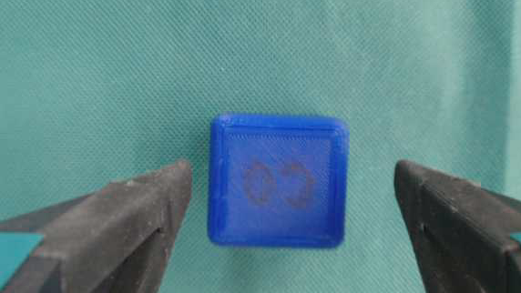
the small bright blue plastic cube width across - 3.8 centimetres
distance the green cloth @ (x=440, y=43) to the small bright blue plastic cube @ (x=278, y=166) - 8.2 centimetres
